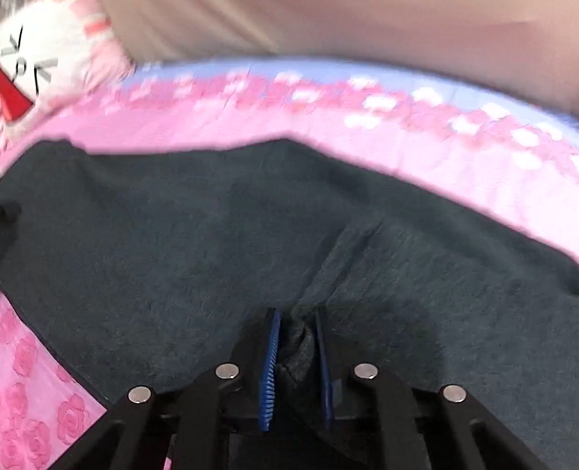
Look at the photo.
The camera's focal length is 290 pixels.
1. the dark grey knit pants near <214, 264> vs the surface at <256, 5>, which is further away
surface at <256, 5>
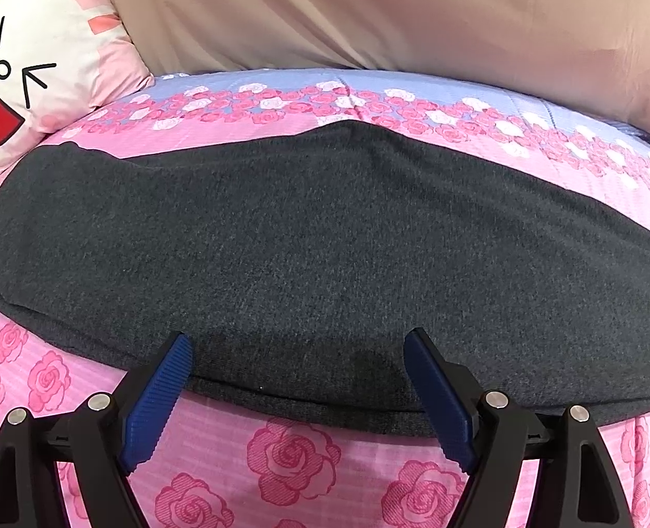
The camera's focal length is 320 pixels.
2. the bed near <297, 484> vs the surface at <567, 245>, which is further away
surface at <567, 245>
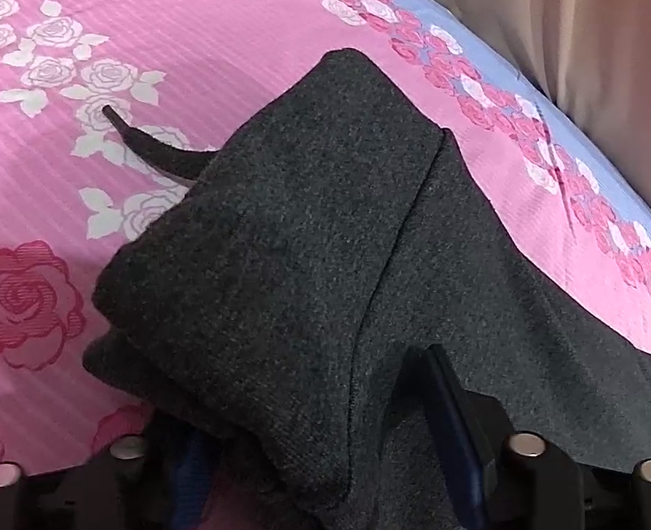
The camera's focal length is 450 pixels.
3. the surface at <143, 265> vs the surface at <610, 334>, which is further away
surface at <610, 334>
